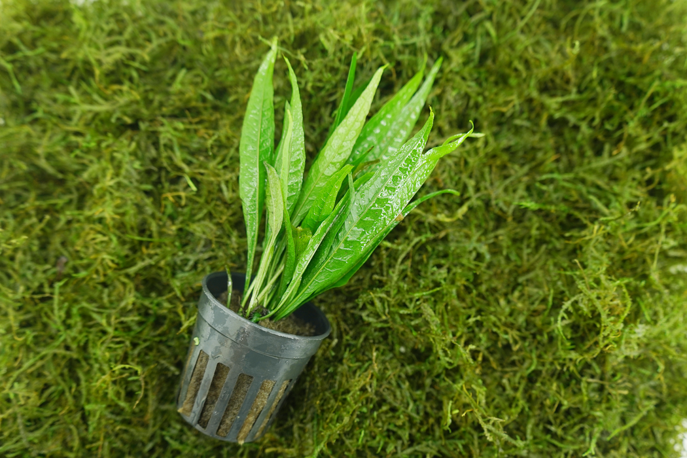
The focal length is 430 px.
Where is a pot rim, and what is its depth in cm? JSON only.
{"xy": [256, 325], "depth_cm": 14.6}
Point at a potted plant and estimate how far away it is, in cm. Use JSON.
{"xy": [301, 241], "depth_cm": 15.0}
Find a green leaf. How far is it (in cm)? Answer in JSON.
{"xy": [257, 150], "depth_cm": 16.0}
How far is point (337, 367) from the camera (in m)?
0.187
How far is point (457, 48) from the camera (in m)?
0.200
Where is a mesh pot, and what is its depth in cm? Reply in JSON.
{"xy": [241, 366], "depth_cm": 15.3}
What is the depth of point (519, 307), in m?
0.192
